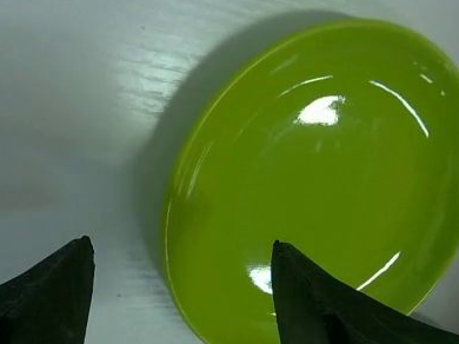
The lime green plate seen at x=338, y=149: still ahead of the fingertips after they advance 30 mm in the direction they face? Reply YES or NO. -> YES
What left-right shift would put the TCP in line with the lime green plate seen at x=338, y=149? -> 6.3 cm to the right
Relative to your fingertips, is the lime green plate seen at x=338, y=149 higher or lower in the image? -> higher
